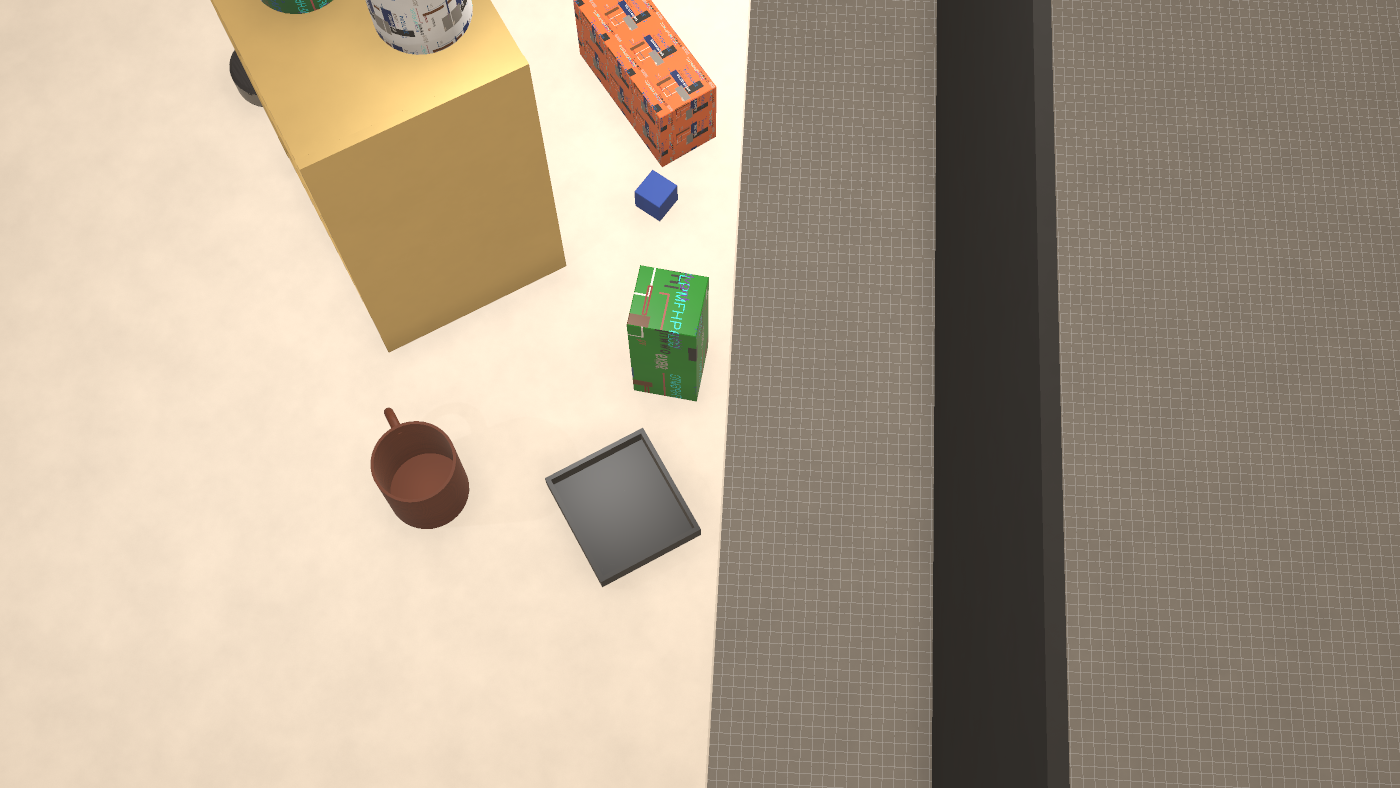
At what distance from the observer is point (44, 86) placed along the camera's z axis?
1843mm

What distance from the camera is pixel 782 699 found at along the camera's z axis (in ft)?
7.368

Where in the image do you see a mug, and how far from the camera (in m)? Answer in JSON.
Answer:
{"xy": [419, 473], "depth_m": 1.670}

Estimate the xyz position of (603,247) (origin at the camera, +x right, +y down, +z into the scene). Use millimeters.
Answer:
(-108, -164, 1768)

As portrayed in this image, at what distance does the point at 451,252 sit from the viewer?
160.0cm

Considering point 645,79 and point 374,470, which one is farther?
point 645,79

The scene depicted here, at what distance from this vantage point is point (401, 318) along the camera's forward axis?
65.71 inches

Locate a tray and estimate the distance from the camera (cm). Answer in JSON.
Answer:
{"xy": [623, 507], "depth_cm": 165.8}

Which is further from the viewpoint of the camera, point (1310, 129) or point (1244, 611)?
point (1310, 129)

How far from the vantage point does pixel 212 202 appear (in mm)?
1789

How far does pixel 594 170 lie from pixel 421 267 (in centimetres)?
29.1

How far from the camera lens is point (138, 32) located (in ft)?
6.131

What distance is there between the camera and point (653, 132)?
175.5cm

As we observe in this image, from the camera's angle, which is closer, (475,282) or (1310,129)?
(475,282)

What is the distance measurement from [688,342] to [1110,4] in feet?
4.730

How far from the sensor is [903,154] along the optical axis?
100.67 inches

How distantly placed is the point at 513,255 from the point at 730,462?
78.0 cm

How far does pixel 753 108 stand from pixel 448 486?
3.949 ft

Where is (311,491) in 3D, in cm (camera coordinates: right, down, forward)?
(-40.9, 10.3, 166.7)
